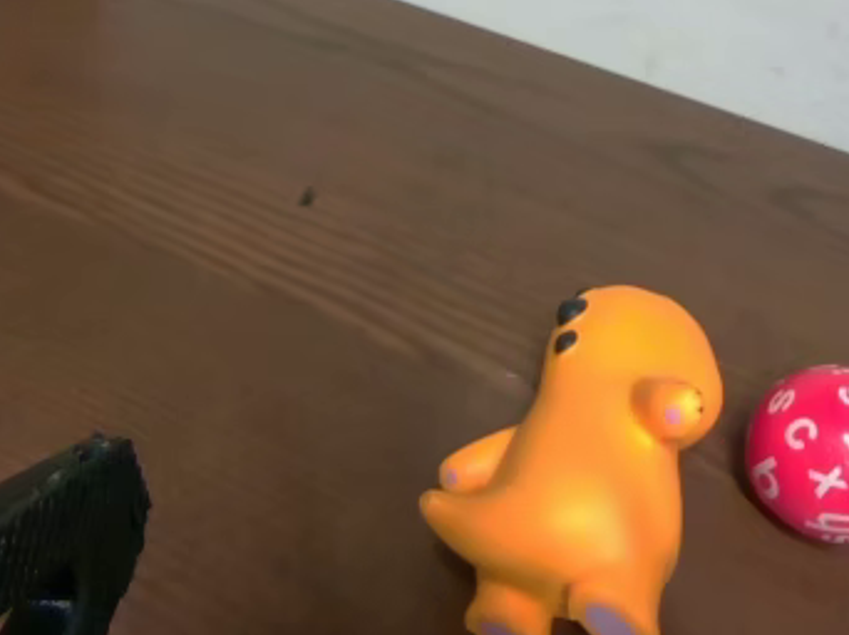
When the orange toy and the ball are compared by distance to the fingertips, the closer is the orange toy.
